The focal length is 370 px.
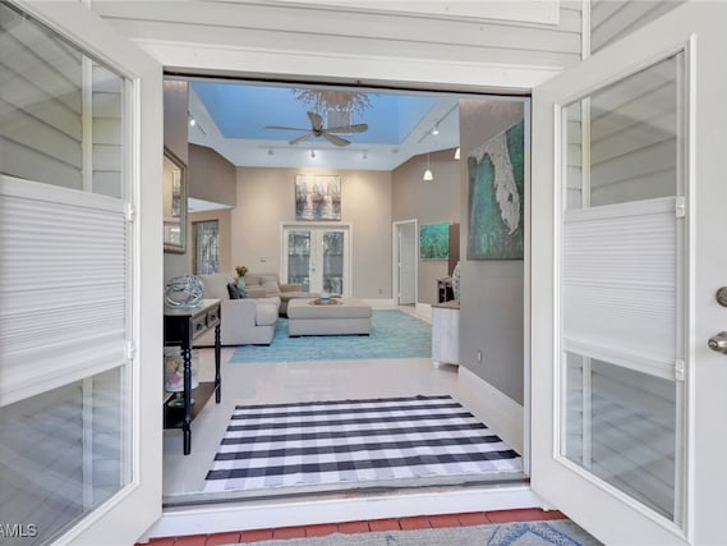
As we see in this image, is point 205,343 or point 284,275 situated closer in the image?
point 205,343

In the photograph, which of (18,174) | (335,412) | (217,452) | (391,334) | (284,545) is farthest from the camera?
(391,334)

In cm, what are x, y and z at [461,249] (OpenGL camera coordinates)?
(96, 23, -366)

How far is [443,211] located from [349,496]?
726cm

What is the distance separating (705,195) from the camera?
3.79 ft

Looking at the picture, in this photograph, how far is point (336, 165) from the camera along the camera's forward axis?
29.4 feet

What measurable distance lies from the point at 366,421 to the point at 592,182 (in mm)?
2037

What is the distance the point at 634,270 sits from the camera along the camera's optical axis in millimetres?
1381

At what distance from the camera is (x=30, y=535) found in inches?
45.5

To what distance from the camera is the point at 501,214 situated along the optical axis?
277 cm

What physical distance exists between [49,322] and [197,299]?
105 cm

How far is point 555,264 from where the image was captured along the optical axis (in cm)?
166

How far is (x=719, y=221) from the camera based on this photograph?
3.69 feet

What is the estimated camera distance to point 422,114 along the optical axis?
5.88 metres

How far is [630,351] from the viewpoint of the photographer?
1.40m

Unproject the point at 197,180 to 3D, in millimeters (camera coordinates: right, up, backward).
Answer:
(-3336, 1843, -7380)

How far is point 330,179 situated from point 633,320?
851 centimetres

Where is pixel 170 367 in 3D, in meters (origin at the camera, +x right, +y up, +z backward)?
(-1.15, -0.56, -2.19)

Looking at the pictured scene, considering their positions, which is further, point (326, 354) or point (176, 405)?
point (326, 354)

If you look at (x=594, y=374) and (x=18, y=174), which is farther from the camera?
(x=594, y=374)

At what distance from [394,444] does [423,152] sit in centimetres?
700

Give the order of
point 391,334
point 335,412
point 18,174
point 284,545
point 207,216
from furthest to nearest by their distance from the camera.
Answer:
point 207,216
point 391,334
point 335,412
point 284,545
point 18,174

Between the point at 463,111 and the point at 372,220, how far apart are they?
6.02m
